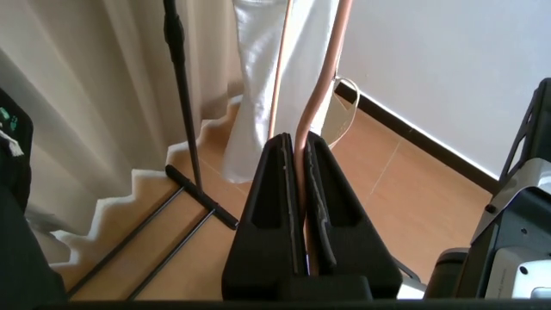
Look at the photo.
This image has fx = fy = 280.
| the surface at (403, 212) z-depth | 131 centimetres |
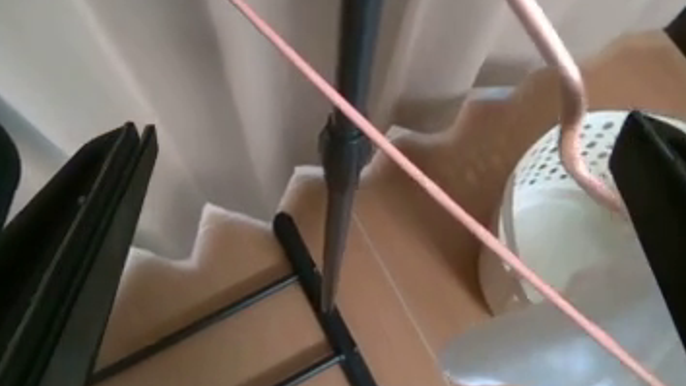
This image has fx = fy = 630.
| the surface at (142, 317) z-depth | 117 centimetres |
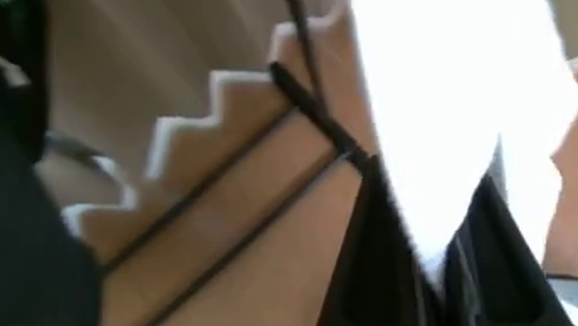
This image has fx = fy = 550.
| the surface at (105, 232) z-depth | 133 centimetres |
